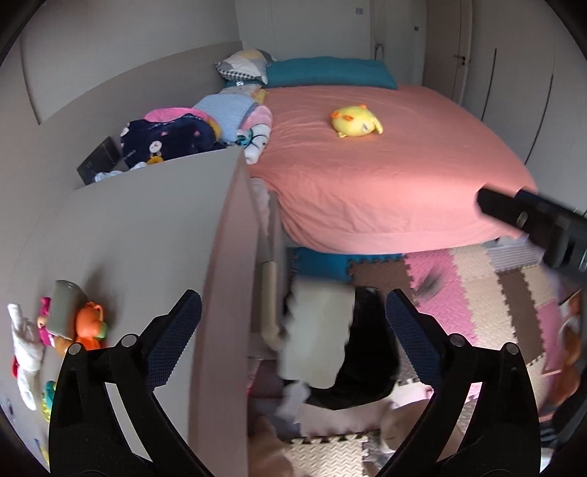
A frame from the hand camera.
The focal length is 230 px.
The yellow plush located at [356, 121] is at a depth of 82.0 centimeters.
The grey dresser located at [147, 250] is at a depth of 21.6 centimeters.
The black trash bin located at [367, 371] is at a depth of 64.6 centimeters.
The salmon sheet located at [385, 165] is at a depth of 73.6 centimeters.
